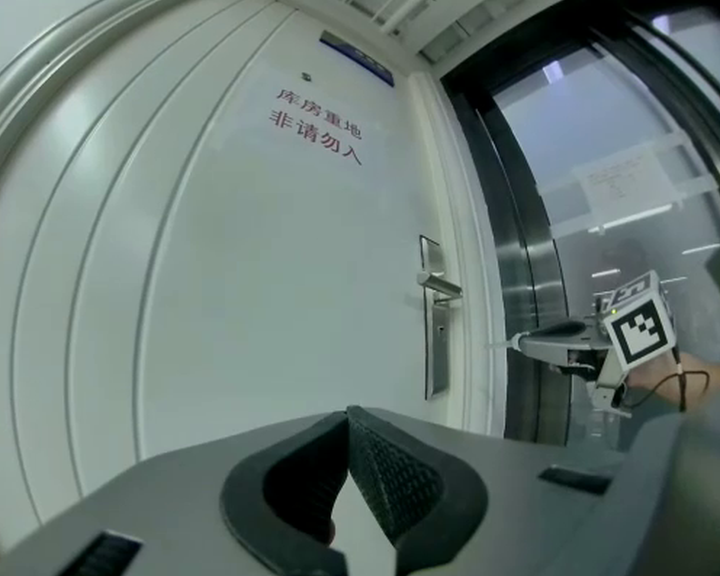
the spot at pixel x=514, y=383 z distance from camera - 56 centimetres
the spot at pixel x=289, y=348 z distance from camera - 25 centimetres
the spot at pixel x=539, y=350 z distance from camera - 24 centimetres
the spot at pixel x=392, y=314 z distance from camera - 37 centimetres
the spot at pixel x=198, y=348 z distance from camera - 19 centimetres
